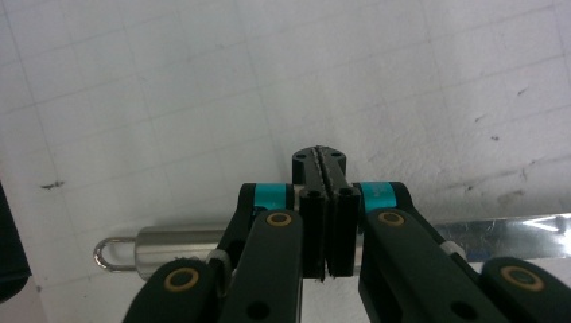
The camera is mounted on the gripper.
distance from camera to the spot at pixel (107, 291) = 5.2 inches
the spot at pixel (89, 185) camera distance = 5.0 inches
range the spot at pixel (467, 171) to the spot at pixel (566, 131) = 1.6 inches
the spot at pixel (481, 186) depth from viewpoint = 4.7 inches
the spot at pixel (566, 131) distance from lens = 4.6 inches
dist the spot at pixel (365, 120) to the spot at pixel (89, 185) = 4.8 inches
estimated depth of the spot at pixel (365, 120) = 4.7 inches
camera-to-spot at pixel (467, 171) distance = 4.7 inches
